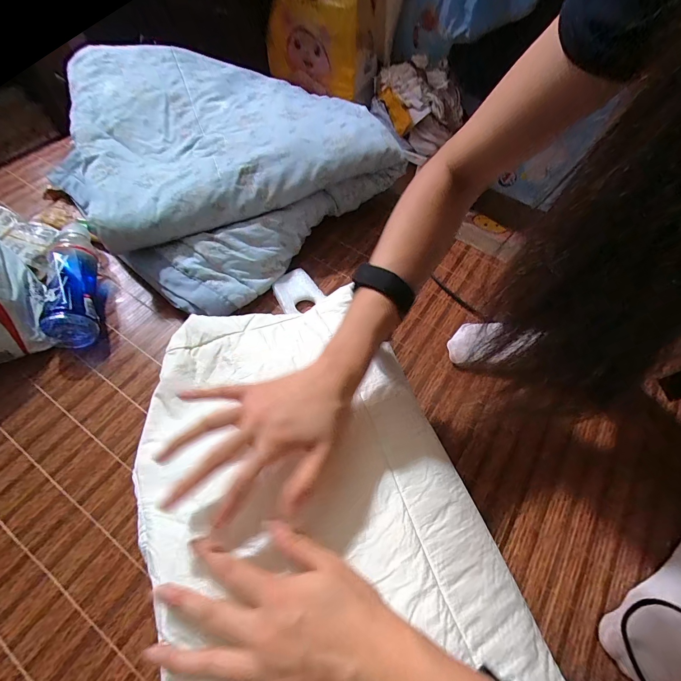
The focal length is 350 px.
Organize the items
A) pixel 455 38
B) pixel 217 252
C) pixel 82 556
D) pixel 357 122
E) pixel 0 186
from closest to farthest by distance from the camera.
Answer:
pixel 82 556 → pixel 217 252 → pixel 357 122 → pixel 0 186 → pixel 455 38

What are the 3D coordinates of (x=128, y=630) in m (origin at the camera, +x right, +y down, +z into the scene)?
(-0.223, 0.305, 0.368)

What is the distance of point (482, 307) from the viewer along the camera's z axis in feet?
1.95

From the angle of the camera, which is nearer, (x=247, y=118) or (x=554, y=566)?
(x=554, y=566)

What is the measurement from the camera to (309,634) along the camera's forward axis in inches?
9.56

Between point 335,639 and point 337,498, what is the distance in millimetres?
117

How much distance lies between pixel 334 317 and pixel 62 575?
424 mm

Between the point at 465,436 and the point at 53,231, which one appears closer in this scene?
the point at 465,436

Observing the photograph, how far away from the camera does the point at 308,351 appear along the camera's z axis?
1.371 ft

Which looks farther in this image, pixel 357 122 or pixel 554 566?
pixel 357 122

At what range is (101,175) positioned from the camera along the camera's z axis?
532 mm

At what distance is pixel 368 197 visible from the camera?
0.65 m

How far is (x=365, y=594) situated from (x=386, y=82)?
106.9cm

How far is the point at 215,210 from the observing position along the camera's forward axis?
0.53m

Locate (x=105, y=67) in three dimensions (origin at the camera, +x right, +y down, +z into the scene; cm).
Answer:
(-43.0, -50.2, 64.1)

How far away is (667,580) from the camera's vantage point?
15.20 inches

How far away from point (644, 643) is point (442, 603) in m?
0.27

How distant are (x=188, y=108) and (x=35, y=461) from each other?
1.938 feet

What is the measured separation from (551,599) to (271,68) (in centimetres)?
118.5

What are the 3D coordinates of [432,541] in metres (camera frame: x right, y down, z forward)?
(0.086, 0.188, 0.327)

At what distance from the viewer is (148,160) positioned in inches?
21.98

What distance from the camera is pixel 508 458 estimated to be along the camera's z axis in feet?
1.58

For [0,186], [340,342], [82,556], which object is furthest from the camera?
[0,186]
